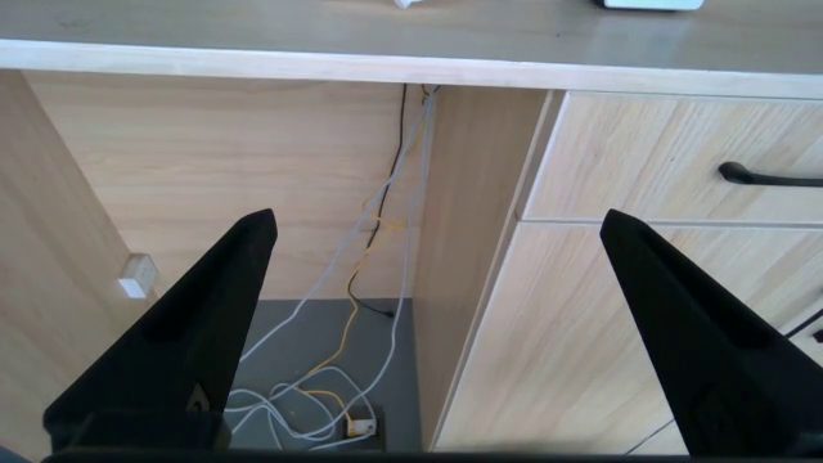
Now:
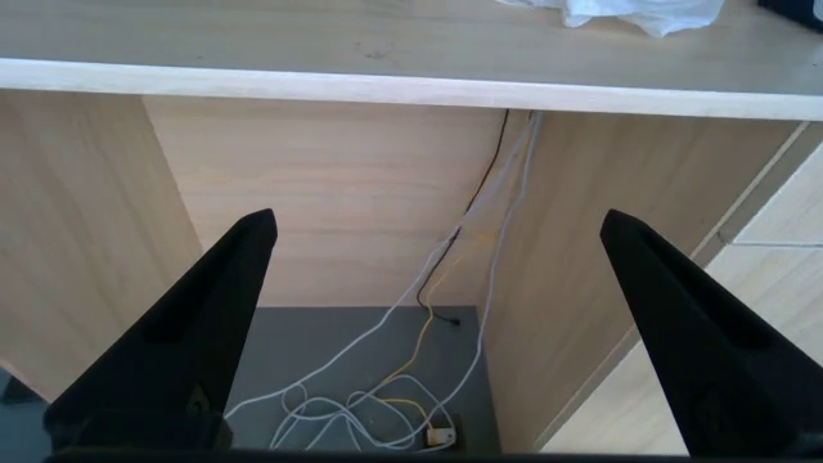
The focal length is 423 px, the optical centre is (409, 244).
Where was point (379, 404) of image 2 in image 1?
[303, 396]
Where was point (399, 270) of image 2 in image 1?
[327, 262]
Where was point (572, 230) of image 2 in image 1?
[449, 216]
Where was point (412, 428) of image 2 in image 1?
[331, 420]
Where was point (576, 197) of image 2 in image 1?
[450, 182]
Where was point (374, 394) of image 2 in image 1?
[298, 385]
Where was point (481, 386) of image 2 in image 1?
[407, 378]
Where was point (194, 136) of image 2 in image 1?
[93, 127]
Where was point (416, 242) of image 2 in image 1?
[337, 233]
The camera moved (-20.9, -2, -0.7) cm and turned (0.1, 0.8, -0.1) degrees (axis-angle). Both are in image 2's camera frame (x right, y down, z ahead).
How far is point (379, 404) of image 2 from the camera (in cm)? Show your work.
Match in image 1: (303, 396)
Lens distortion: small
Without the rotation = (303, 396) rotated by (-0.1, -0.8, 0.1) degrees = (296, 397)
Disparity in x = 296 - 379 = -83 px
Pixels from centre = 296 - 409 = -113 px
Depth = (focal length × move right - pixels from centre × move ahead) / disparity = (423 × (-20.9) - (-113) × (-0.7)) / (-83) = (-8840.7 - 79.1) / (-83) = -8919.8 / (-83) = 107.5 cm
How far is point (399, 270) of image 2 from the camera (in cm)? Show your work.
Match in image 1: (327, 262)
Lens distortion: small
Without the rotation = (327, 262) rotated by (-0.1, -0.8, 0.1) degrees = (321, 263)
Disparity in x = 321 - 399 = -78 px
Pixels from centre = 321 - 409 = -88 px
Depth = (focal length × move right - pixels from centre × move ahead) / disparity = (423 × (-20.9) - (-88) × (-0.7)) / (-78) = (-8840.7 - 61.6) / (-78) = -8902.3 / (-78) = 114.1 cm
